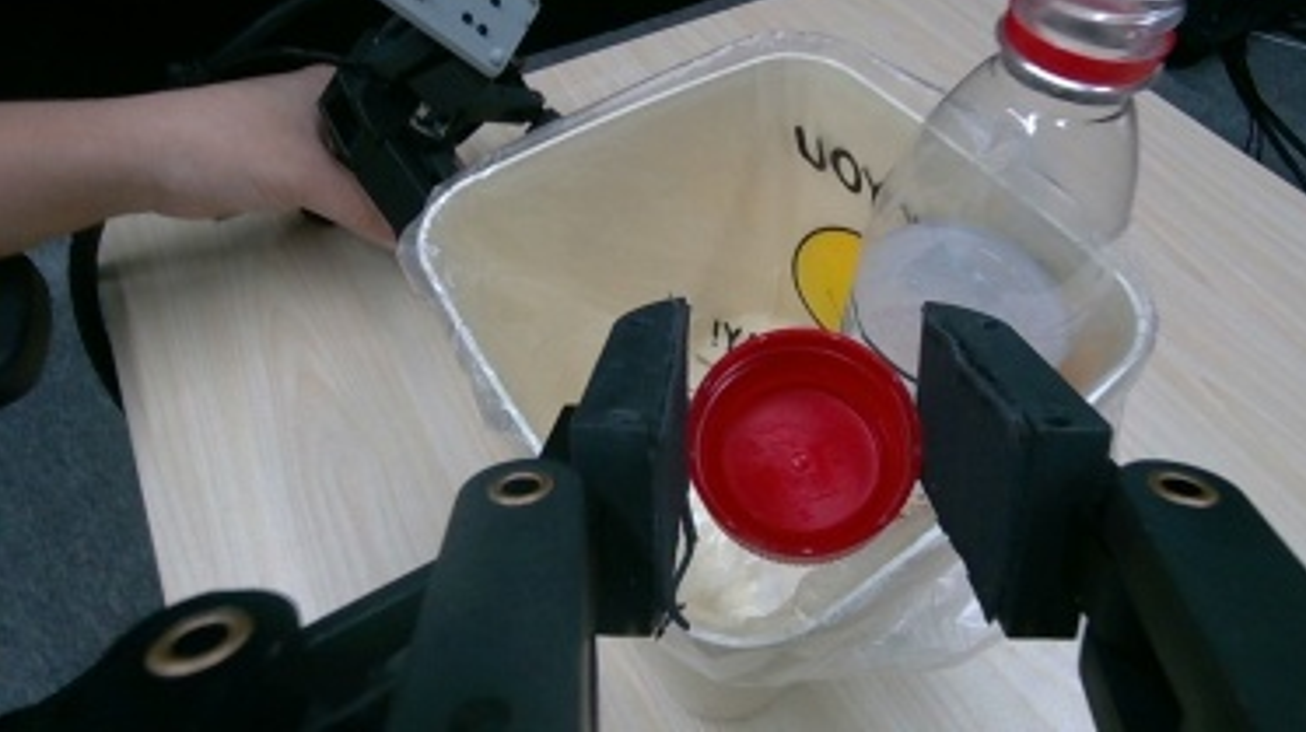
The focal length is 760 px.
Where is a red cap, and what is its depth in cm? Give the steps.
Pixel: (803, 446)
Edges: (805, 327), (805, 562)
Size in the image = 562 - 327 = 235 px
Actual size: about 2.9 cm
Depth = focal length * actual size / size in the image = 760 * 2.9 / 235 = 9.4 cm
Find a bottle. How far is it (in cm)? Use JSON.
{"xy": [1031, 169], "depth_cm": 15.8}
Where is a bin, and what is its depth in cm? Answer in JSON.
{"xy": [523, 222], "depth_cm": 24.1}
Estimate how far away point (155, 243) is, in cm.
38.7
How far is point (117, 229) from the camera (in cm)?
39.1
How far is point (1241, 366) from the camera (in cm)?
37.2
